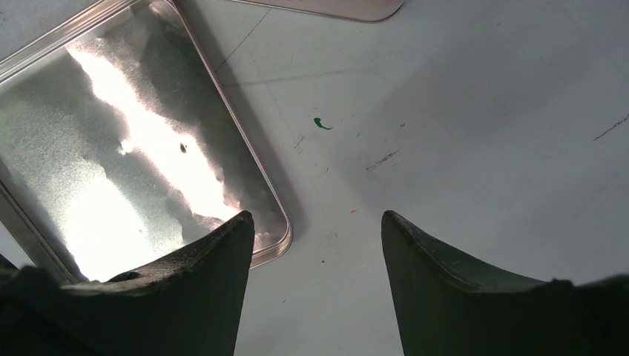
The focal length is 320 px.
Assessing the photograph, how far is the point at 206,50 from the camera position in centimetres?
19.4

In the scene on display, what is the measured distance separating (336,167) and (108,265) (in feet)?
0.62

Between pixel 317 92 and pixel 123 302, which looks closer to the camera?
pixel 123 302

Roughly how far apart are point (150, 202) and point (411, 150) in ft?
0.60

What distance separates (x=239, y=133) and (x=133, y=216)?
0.331ft

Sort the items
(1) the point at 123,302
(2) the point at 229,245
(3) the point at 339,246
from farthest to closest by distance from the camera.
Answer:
(3) the point at 339,246 > (2) the point at 229,245 > (1) the point at 123,302

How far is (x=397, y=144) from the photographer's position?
0.20 meters

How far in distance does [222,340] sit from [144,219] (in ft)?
0.52

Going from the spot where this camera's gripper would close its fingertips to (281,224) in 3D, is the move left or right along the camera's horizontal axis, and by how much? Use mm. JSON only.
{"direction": "left", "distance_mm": 24}

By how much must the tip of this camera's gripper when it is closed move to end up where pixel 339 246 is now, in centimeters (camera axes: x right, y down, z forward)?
(1.6, 3.0, 7.7)

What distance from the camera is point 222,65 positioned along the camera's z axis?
196 millimetres

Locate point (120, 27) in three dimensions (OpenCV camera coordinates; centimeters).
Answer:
(-12.0, -9.2, 19.2)

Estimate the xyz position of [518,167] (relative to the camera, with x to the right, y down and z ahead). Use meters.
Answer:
(0.130, -0.007, 0.204)

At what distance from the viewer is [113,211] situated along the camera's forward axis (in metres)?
0.23

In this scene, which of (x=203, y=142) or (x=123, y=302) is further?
(x=203, y=142)

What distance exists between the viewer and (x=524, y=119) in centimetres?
19.6

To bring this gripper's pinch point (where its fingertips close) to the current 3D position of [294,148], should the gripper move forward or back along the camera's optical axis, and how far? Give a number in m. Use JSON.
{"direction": "forward", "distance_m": 0.059}

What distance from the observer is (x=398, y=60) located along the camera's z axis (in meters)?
0.19

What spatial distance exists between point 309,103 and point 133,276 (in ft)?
0.49

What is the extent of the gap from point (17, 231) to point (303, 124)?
222 mm

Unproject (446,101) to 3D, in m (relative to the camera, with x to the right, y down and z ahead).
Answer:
(0.079, -0.047, 0.195)

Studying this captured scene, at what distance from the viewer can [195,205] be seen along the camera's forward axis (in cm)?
22.3

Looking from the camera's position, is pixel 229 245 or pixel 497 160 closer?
pixel 229 245

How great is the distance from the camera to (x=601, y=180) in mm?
203

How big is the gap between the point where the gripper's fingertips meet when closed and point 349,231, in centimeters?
8.0

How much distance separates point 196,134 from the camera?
0.21 meters

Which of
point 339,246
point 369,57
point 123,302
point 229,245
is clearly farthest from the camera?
point 339,246
